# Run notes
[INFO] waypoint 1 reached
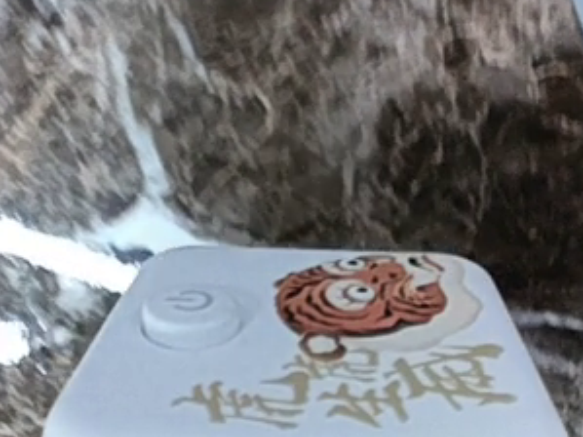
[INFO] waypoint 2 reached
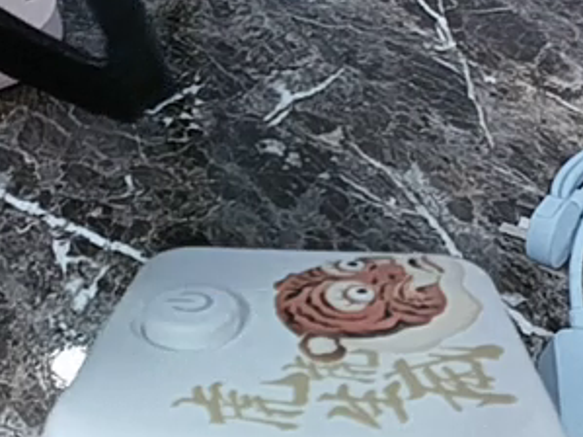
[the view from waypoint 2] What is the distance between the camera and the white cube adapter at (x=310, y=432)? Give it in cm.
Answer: about 6.2 cm
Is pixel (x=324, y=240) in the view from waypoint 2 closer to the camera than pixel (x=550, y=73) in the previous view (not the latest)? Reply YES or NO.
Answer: NO
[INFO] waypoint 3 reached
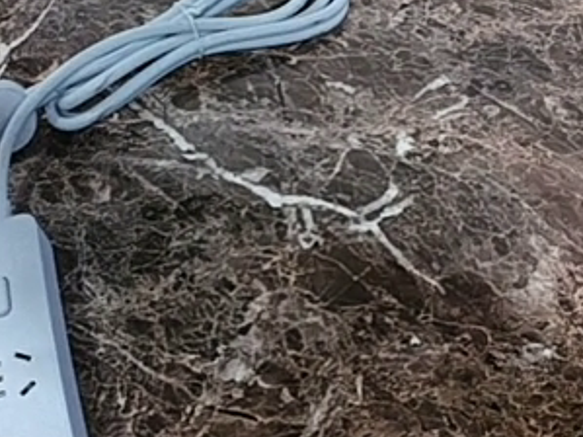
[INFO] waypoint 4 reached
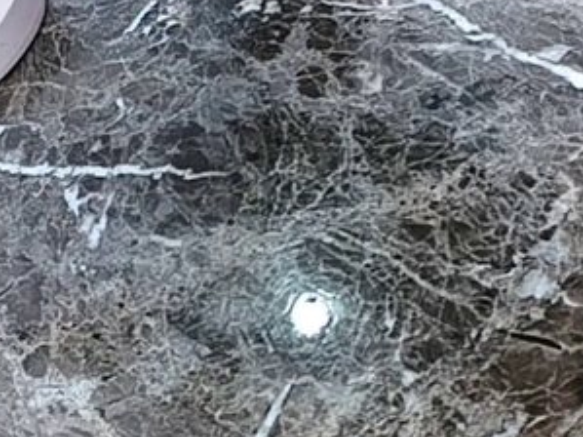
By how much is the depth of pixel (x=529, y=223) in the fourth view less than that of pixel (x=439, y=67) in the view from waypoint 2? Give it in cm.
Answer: 21.0 cm
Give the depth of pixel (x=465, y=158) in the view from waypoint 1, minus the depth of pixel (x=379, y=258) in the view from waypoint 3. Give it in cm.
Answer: -16.4 cm
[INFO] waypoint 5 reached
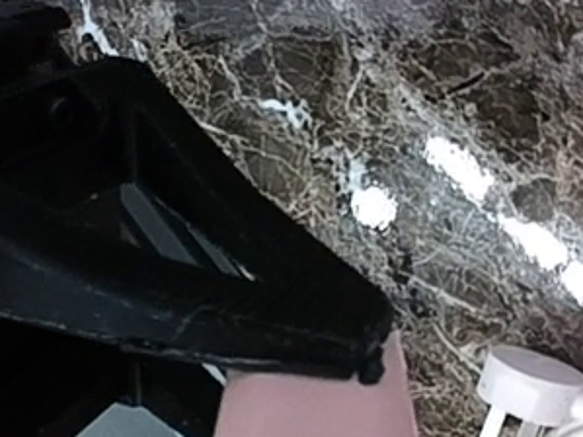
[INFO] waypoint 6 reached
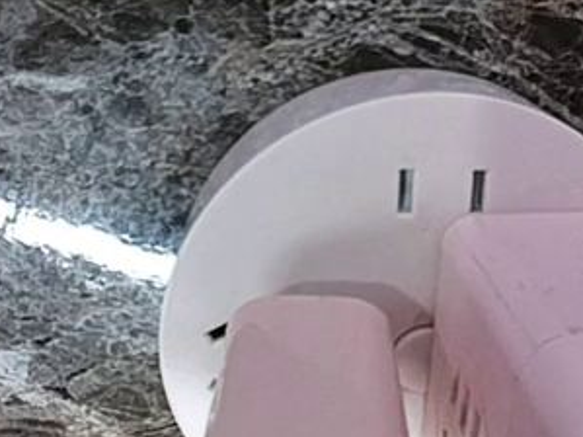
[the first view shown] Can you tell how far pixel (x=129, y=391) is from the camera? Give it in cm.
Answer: about 7.6 cm
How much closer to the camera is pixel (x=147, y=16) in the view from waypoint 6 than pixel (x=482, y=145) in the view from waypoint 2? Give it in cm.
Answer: 26.3 cm
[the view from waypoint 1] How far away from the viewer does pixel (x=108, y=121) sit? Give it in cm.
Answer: about 14.7 cm
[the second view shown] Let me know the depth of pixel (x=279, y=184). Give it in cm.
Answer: about 36.1 cm
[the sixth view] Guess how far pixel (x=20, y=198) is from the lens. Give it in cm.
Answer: about 14.1 cm
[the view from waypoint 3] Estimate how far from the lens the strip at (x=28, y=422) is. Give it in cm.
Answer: about 24.3 cm
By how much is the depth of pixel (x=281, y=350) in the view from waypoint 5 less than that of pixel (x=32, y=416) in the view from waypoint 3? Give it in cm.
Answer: 15.9 cm
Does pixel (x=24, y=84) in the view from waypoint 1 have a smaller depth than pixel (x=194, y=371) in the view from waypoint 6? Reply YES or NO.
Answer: NO
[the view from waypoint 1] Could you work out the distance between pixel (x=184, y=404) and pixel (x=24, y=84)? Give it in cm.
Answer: about 10.4 cm
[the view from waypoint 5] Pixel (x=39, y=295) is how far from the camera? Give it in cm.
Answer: about 8.6 cm
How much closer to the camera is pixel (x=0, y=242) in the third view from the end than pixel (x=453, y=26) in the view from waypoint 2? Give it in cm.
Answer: 13.1 cm
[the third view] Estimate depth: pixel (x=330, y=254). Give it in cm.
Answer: about 30.3 cm
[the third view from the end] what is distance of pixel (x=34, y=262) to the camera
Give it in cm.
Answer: about 31.1 cm
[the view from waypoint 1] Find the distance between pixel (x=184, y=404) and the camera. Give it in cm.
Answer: about 7.5 cm
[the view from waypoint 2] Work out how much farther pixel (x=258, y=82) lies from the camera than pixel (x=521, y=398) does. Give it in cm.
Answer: about 34.2 cm
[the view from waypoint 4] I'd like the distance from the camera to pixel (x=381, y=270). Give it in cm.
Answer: about 23.6 cm
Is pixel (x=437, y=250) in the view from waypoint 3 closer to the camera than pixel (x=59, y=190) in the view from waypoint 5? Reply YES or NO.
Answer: NO
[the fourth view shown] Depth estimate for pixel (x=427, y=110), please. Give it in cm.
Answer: about 25.7 cm
